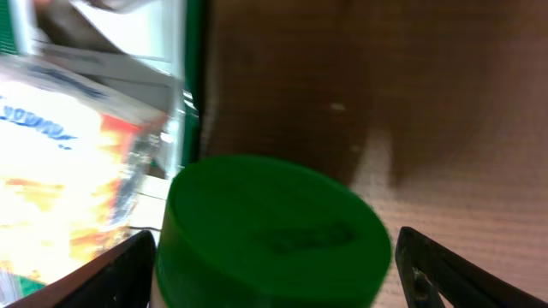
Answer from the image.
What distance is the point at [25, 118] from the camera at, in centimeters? 8
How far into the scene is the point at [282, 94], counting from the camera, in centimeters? 11
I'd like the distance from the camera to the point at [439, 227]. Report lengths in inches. 4
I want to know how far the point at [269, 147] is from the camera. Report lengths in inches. 4
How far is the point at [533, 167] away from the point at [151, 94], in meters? 0.14
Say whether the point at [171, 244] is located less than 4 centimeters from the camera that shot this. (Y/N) N
